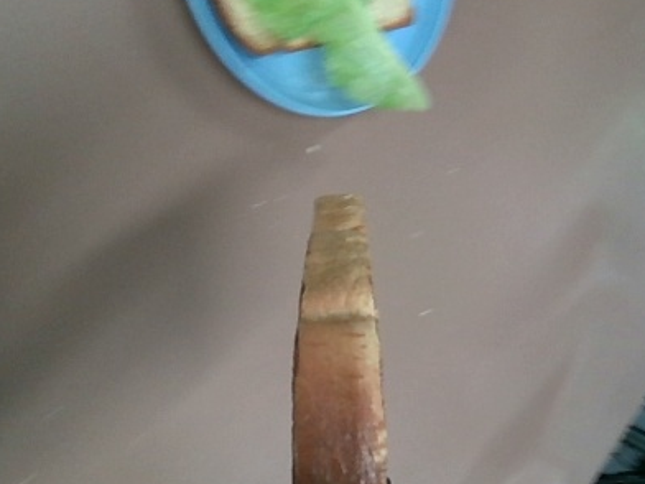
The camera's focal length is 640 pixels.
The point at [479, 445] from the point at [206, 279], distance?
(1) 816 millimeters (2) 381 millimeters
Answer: (2)
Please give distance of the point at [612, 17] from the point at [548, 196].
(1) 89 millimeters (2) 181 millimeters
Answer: (2)
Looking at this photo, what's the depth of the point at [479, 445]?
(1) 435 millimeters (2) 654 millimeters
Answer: (2)
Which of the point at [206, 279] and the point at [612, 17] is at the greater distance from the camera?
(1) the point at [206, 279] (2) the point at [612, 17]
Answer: (2)
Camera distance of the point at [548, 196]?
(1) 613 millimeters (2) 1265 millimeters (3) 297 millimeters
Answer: (1)
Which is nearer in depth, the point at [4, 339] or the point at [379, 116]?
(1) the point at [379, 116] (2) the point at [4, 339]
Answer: (2)
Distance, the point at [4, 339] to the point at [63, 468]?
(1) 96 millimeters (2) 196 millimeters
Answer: (1)
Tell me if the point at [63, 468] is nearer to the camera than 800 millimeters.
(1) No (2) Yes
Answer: (2)
